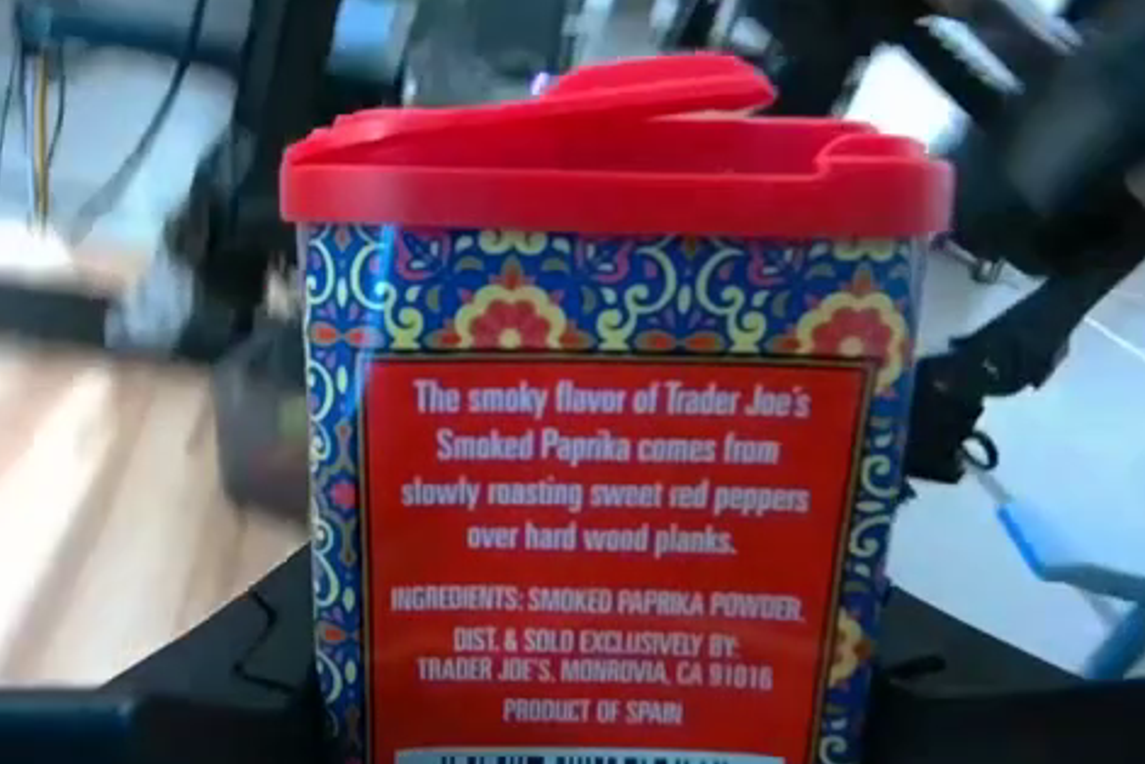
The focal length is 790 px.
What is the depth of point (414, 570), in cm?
5.5
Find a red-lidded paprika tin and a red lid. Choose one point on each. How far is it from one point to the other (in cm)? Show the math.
Red-lidded paprika tin: at (616, 259), depth ≈ 5.0 cm
Red lid: at (604, 156), depth ≈ 5.3 cm
Offset in the image plane ≈ 0.7 cm
Depth offset = 5.3 - 5.0 = 0.3 cm
Straight-line distance = √(offset in the image plane² + depth offset²) = √(0.7² + 0.3²) = 0.8 cm
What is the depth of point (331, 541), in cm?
5.6
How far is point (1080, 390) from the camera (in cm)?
311.4
